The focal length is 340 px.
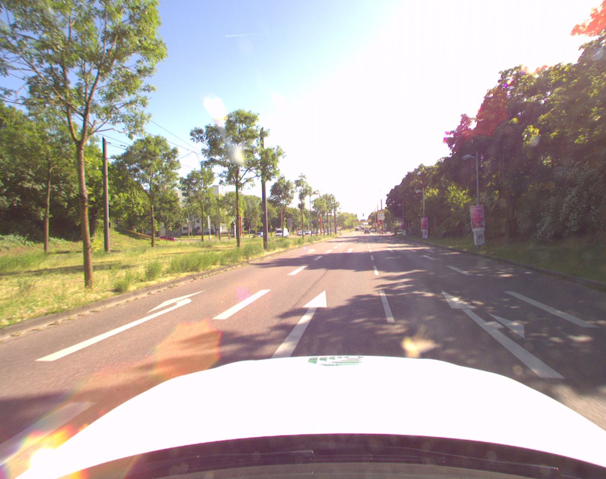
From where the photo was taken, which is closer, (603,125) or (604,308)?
(604,308)

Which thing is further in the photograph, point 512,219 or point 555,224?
point 512,219

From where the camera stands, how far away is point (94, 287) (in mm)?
8297

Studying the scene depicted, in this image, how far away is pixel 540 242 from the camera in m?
18.4

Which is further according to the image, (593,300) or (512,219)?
(512,219)

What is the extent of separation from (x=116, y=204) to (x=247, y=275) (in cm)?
3978

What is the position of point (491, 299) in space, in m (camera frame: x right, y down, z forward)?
(3.96, 1.24, 6.86)

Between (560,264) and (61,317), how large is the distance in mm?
14176

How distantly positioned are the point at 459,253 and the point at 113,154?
28.5 meters

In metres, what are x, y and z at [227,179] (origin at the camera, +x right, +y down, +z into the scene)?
(-4.27, -3.47, 20.06)

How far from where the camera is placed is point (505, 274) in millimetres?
10557

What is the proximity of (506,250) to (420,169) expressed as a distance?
3809cm

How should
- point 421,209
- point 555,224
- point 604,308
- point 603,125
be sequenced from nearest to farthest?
1. point 604,308
2. point 603,125
3. point 555,224
4. point 421,209

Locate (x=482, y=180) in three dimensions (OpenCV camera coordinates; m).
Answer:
(13.13, -4.26, 23.56)

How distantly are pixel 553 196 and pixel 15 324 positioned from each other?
89.0ft

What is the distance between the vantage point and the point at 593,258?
11571 mm

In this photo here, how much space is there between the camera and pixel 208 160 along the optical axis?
17.8 meters

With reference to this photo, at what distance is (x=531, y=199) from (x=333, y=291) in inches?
903

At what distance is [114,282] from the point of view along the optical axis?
9.26 m

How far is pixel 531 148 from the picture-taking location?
13.2m

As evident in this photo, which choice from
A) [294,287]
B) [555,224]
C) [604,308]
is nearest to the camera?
[604,308]

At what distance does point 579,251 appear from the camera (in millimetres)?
13212

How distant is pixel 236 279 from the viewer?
11.1 m
